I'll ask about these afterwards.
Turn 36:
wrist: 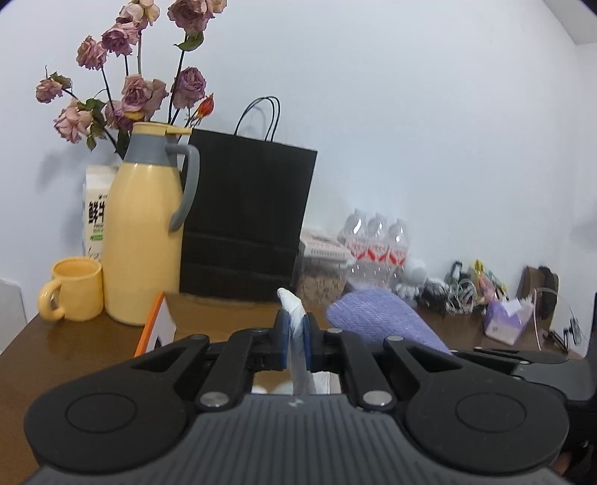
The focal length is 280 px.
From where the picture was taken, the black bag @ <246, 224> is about fifty-four centimetres away.
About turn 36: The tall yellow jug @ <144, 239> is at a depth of thirty-six centimetres.
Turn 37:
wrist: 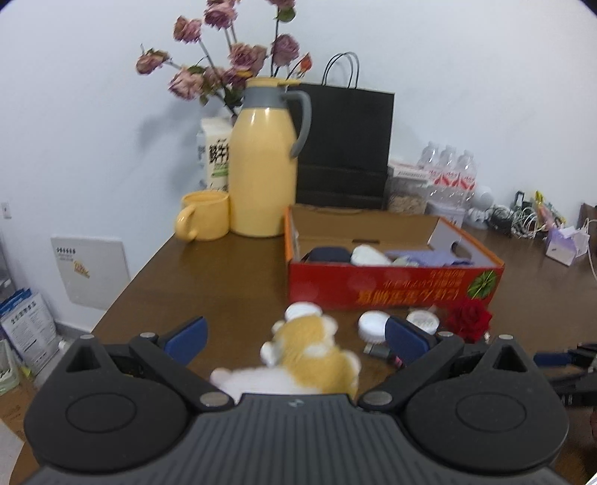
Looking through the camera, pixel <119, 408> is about five centimetres away.
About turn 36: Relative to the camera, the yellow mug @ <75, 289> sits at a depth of thirty-two centimetres.
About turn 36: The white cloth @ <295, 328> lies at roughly thirteen centimetres from the camera.
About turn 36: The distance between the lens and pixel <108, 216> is thirty-five centimetres.
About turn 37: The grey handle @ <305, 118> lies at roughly forty-six centimetres from the camera.
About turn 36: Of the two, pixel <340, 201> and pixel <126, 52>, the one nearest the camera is pixel <126, 52>.
